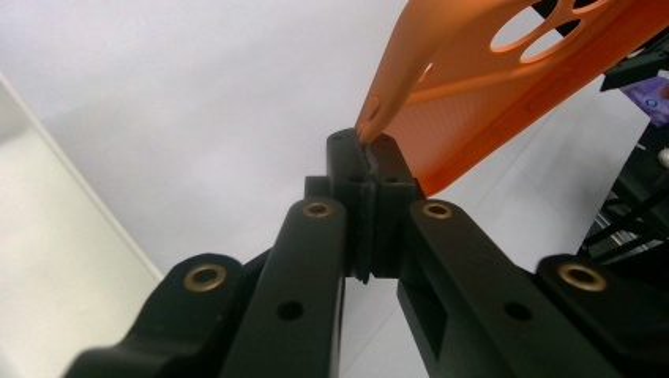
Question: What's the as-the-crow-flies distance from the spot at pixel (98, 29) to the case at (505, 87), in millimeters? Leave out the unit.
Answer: 302

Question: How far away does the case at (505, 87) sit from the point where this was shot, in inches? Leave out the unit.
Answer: 5.6

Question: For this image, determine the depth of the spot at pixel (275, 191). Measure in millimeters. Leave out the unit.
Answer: 270

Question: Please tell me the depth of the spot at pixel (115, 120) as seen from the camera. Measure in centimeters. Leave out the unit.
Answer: 25.0

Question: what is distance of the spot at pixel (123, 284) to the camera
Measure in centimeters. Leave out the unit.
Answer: 21.5

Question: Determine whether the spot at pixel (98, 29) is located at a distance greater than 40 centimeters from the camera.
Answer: no

